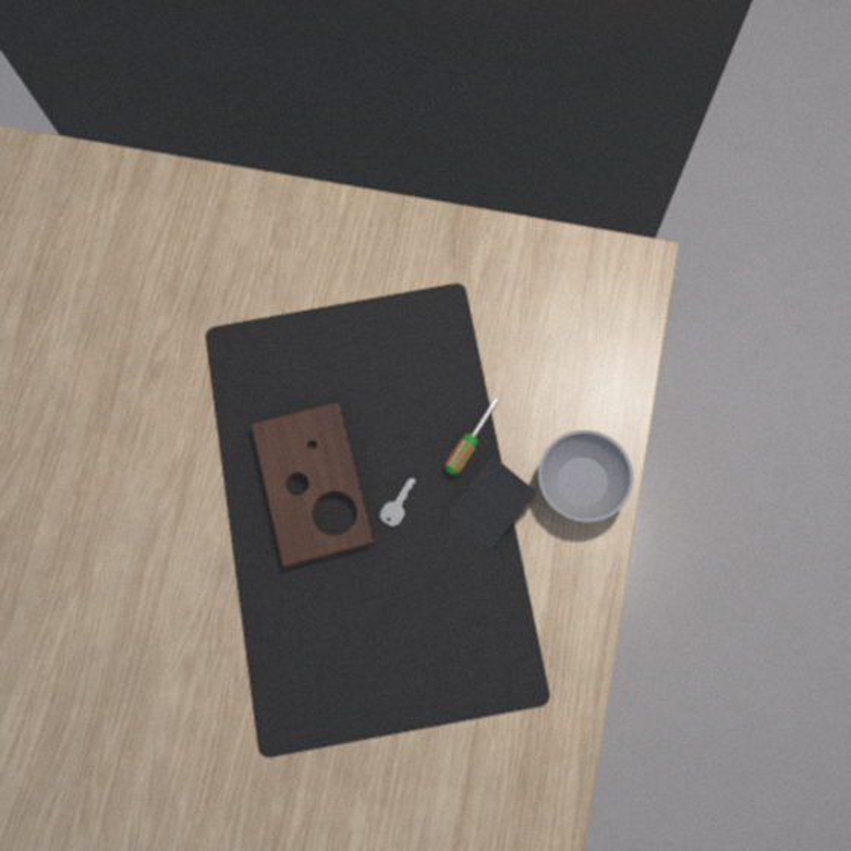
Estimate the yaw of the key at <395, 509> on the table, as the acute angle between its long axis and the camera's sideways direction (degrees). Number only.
59
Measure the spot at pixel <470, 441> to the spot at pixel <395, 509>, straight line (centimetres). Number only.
10.1
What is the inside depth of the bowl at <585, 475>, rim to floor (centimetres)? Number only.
2.9
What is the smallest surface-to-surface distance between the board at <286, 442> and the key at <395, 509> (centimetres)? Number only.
1.3
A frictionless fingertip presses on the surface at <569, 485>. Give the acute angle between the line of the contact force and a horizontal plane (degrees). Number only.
90
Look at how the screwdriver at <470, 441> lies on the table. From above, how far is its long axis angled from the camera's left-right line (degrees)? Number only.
58
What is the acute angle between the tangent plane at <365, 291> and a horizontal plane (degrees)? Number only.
1
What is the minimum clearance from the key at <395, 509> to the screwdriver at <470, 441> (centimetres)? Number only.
3.3
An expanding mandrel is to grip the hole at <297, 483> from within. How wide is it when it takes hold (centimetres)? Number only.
2.4
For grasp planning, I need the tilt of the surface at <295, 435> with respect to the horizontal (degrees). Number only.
0
